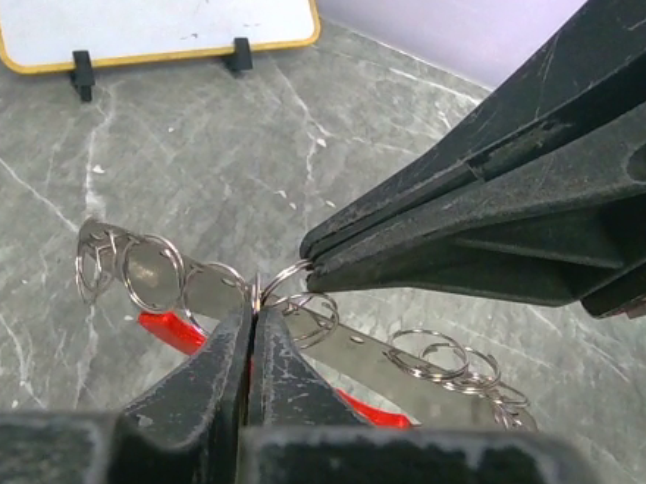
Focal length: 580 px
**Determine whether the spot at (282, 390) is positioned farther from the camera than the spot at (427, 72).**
No

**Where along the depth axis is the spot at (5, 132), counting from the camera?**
The spot at (5, 132) is at a depth of 44.9 centimetres.

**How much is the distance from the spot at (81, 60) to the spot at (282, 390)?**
The real-world distance between the spot at (81, 60) and the spot at (282, 390) is approximately 46.1 centimetres.

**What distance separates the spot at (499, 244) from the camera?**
The spot at (499, 244) is at a depth of 14.2 centimetres.

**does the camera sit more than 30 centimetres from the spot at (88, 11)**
Yes

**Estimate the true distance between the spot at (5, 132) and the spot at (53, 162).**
In the real scene, the spot at (5, 132) and the spot at (53, 162) are separated by 5.3 centimetres, point to point.

